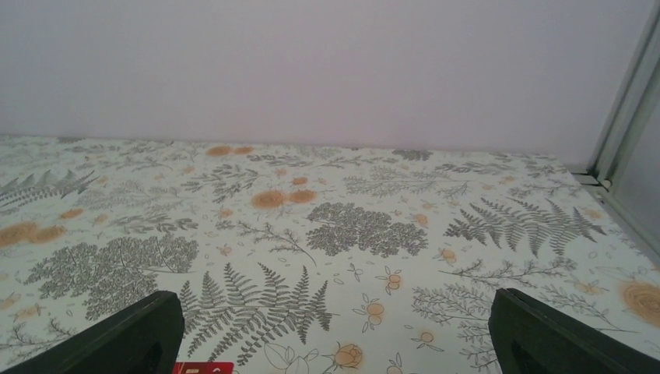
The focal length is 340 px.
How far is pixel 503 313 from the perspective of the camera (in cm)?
9.2

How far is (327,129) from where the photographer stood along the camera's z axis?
52.1 centimetres

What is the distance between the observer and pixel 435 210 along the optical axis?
14.50 inches

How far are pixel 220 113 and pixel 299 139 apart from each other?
0.134 meters

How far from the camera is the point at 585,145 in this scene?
0.463 m

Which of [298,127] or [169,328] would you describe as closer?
[169,328]

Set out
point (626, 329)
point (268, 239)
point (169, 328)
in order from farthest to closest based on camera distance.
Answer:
point (268, 239) > point (626, 329) > point (169, 328)

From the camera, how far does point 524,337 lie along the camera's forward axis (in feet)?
0.263

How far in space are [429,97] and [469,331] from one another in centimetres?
32.8

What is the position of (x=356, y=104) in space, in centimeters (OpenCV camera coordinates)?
(3.7, -12.5, 49.2)

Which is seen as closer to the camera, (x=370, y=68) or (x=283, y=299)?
(x=283, y=299)

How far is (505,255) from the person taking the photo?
0.303 metres

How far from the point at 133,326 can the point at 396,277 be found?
23.7 centimetres

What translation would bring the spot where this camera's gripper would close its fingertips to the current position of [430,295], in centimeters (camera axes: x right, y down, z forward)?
(7.8, 5.1, 17.3)

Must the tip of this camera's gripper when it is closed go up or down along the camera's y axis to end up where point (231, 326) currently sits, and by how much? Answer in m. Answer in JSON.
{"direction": "down", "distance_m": 0.069}

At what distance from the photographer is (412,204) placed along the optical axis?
1.247 feet

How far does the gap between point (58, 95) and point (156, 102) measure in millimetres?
187

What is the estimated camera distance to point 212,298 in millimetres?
274

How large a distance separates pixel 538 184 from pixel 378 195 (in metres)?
0.198

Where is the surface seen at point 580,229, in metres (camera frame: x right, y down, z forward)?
(0.249, 0.039, 0.330)

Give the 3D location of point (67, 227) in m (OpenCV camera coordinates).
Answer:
(-0.295, 0.041, 0.369)

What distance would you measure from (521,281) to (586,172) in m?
0.295

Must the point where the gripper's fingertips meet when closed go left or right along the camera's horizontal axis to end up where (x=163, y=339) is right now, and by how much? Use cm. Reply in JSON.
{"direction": "left", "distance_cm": 4.7}

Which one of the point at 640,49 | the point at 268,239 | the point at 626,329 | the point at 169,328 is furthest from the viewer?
the point at 640,49

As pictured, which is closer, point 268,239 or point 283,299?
point 283,299

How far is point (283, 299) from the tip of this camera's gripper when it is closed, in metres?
0.189

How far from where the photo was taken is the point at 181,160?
50.6 centimetres
